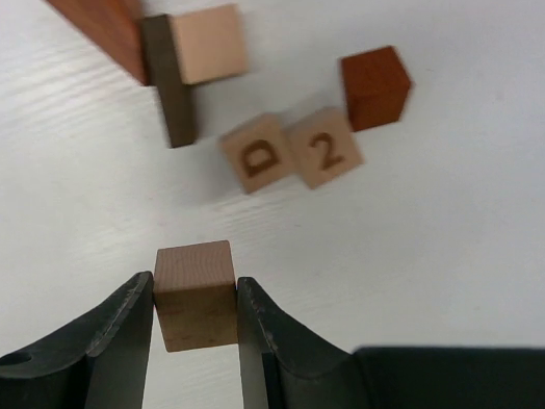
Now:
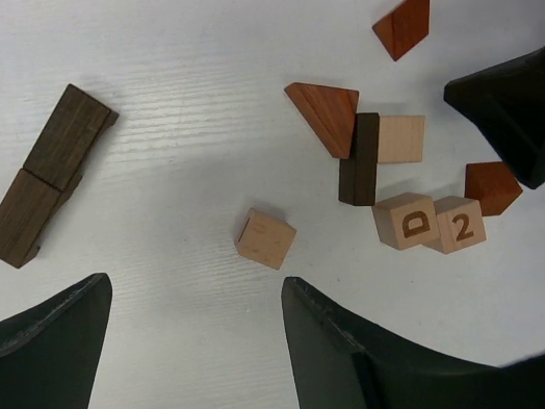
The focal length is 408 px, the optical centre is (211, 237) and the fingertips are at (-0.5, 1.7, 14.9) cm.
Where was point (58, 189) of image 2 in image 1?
out of view
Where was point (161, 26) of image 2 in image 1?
out of view
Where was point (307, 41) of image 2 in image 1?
out of view
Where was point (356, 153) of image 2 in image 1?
[153, 75]
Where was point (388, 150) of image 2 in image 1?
[195, 62]
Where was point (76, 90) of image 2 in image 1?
out of view
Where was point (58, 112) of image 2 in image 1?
out of view
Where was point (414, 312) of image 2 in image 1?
[307, 262]
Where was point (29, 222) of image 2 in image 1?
out of view
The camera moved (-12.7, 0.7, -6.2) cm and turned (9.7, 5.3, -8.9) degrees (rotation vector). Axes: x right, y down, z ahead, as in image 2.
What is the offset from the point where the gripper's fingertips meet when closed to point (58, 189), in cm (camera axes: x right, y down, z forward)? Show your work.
Match in image 1: out of view, so can't triangulate
Depth by eye ~ 25.3 cm
Right of the camera = (x - centre x) * depth / focal length = (58 - 211) * 25.3 / 408 = -9.5 cm
Down from the camera = (y - centre y) * depth / focal length = (189 - 237) * 25.3 / 408 = -3.0 cm
From the fingertips = (right, down, depth) - fingertips = (-9.5, -3.0, 25.3) - (-0.5, 1.7, 14.9) = (-9.0, -4.7, 10.4) cm
Between the fingers? no
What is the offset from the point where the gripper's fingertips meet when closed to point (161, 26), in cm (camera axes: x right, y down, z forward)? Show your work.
Match in image 1: out of view, so can't triangulate
Depth by eye ~ 26.2 cm
Right of the camera ~ -3.2 cm
Down from the camera ~ -13.7 cm
From the fingertips = (right, down, depth) - fingertips = (-3.2, -13.7, 26.2) - (-0.5, 1.7, 14.9) = (-2.7, -15.4, 11.3) cm
Between the fingers? no
